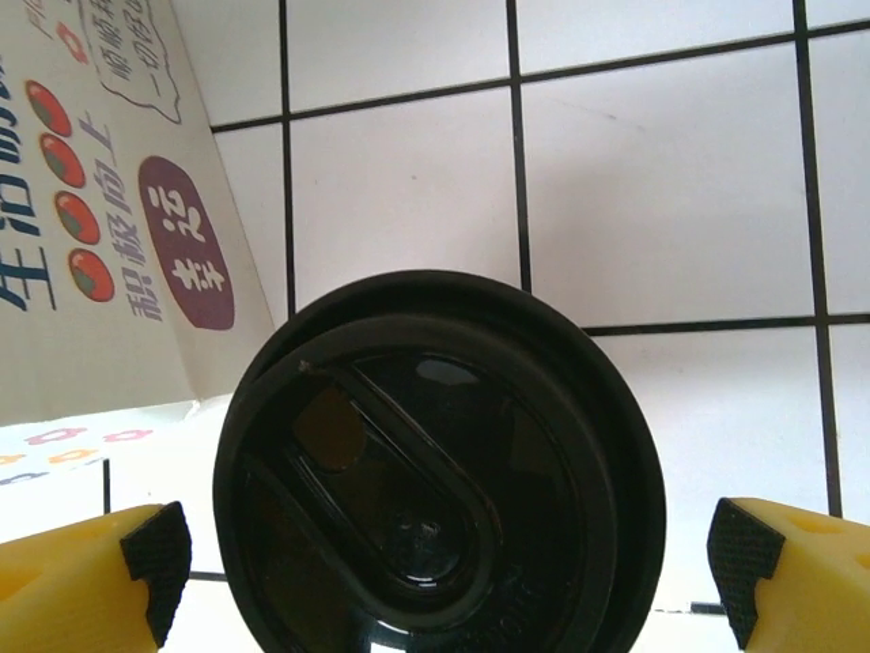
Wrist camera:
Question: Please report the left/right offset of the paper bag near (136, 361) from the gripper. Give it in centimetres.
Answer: 9.0cm to the left

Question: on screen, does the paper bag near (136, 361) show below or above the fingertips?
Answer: above

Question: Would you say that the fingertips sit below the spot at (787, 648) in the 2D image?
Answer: no

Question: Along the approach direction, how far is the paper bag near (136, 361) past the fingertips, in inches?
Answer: 2.7in

